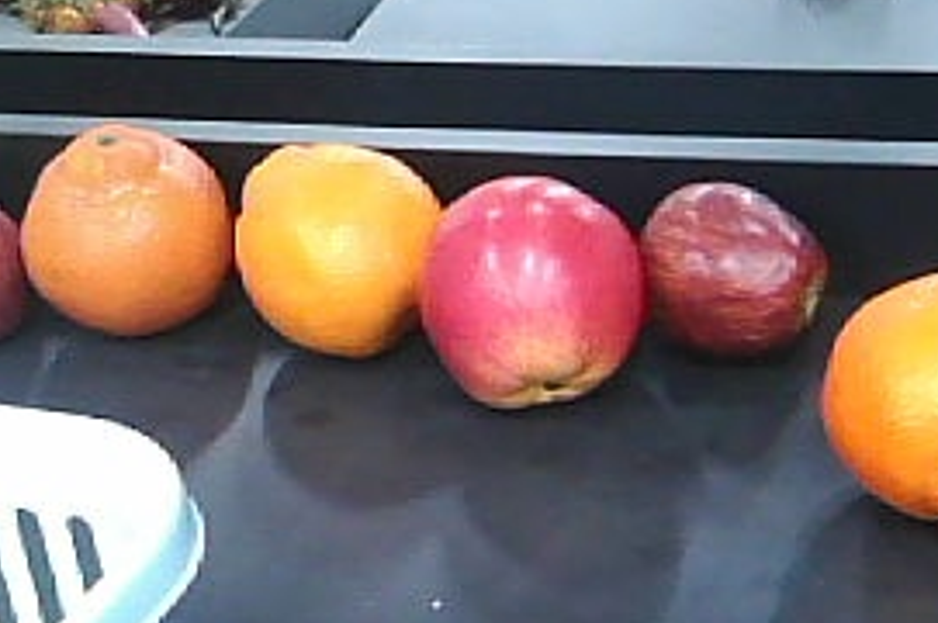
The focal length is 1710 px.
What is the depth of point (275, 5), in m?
1.040
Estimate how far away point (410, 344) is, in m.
0.781
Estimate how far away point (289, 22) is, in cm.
104.6
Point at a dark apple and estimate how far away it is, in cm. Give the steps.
Pixel: (738, 271)
Edges: (645, 269), (825, 269)
Apparent span = 825 - 645 = 180 px
True span ≈ 7.6 cm
Depth = focal length · true span / apparent span = 1710 · 7.6 / 180 = 72.2 cm
